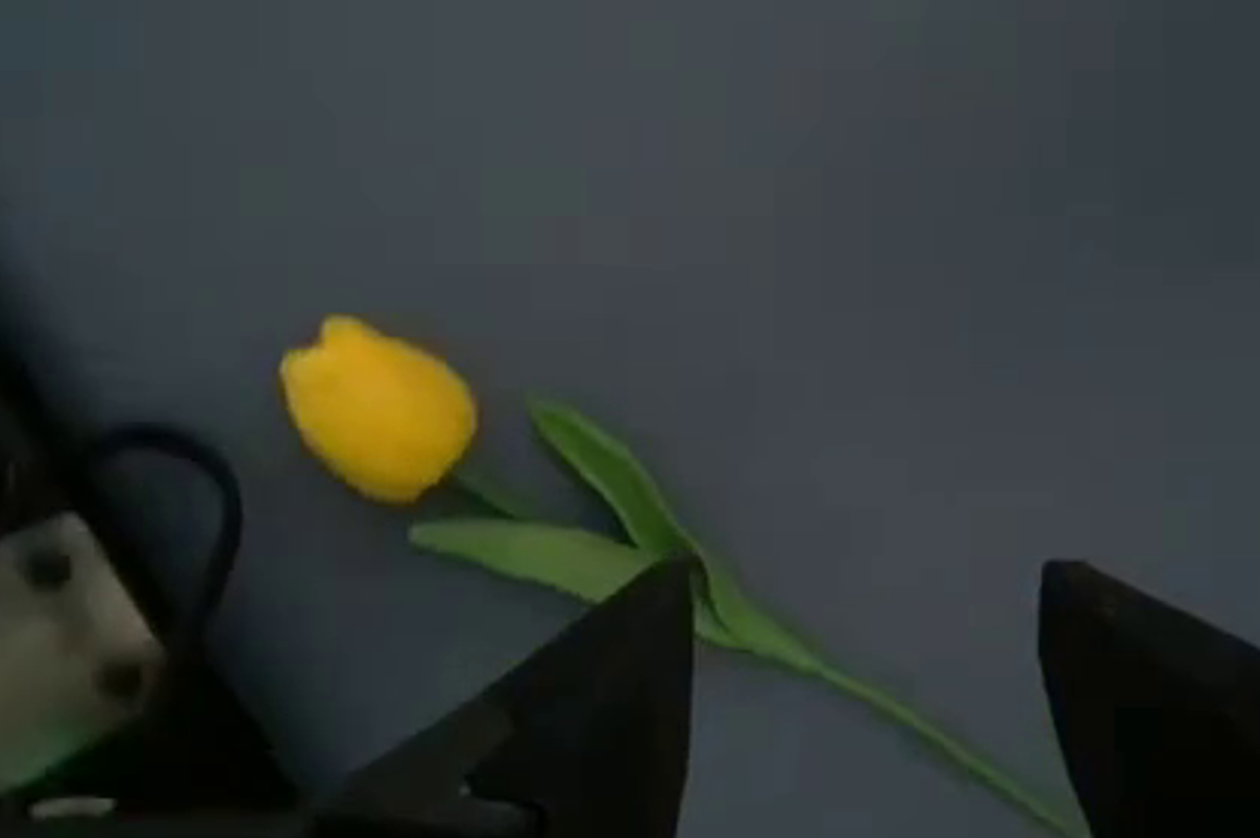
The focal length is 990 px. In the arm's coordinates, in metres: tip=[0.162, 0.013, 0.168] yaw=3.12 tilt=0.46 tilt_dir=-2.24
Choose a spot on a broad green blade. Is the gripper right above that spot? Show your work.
Broad green blade: at (581, 441)
Where the gripper would land: (640, 509)
Gap right in the image ≈ -0.016 m
Gap up in the image ≈ 0.020 m
Image right, in the arm's axes = (cos(yaw), sin(yaw)) = (cos(3.12), sin(3.12)) = (-1.000, 0.022)
Image up, in the arm's axes = (-sin(yaw), cos(yaw)) = (-0.022, -1.000)
Move = gap right × image right + gap up × image up = -0.016 × (-1.000, 0.022) + 0.020 × (-0.022, -1.000) = (0.016, -0.020) m
Target = tip + move = (0.162, 0.013) + (0.016, -0.020) = (0.178, -0.007) m
Distance to move = √(0.016² + (-0.020)²) = 0.026 m
Lined up (within 0.02 m)? 0.026 ≥ 0.02, so no
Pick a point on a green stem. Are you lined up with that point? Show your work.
Green stem: at (885, 705)
Where the gripper would land: (640, 509)
Gap right in the image ≈ 0.075 m
Gap up in the image ≈ -0.061 m
Image right, in the arm's axes = (cos(yaw), sin(yaw)) = (cos(3.12), sin(3.12)) = (-1.000, 0.022)
Image up, in the arm's axes = (-sin(yaw), cos(yaw)) = (-0.022, -1.000)
Move = gap right × image right + gap up × image up = 0.075 × (-1.000, 0.022) + (-0.061) × (-0.022, -1.000) = (-0.074, 0.063) m
Target = tip + move = (0.162, 0.013) + (-0.074, 0.063) = (0.088, 0.076) m
Distance to move = √((-0.074)² + 0.063²) = 0.097 m
Lined up (within 0.02 m)? 0.097 ≥ 0.02, so no
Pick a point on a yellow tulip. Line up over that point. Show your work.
Yellow tulip: at (381, 402)
Where the gripper would land: (640, 509)
Gap right in the image ≈ -0.066 m
Gap up in the image ≈ 0.029 m
Image right, in the arm's axes = (cos(yaw), sin(yaw)) = (cos(3.12), sin(3.12)) = (-1.000, 0.022)
Image up, in the arm's axes = (-sin(yaw), cos(yaw)) = (-0.022, -1.000)
Move = gap right × image right + gap up × image up = -0.066 × (-1.000, 0.022) + 0.029 × (-0.022, -1.000) = (0.065, -0.030) m
Target = tip + move = (0.162, 0.013) + (0.065, -0.030) = (0.227, -0.017) m
Distance to move = √(0.065² + (-0.030)²) = 0.072 m
Lined up to begin with (within 0.02 m)? 0.072 ≥ 0.02, so no
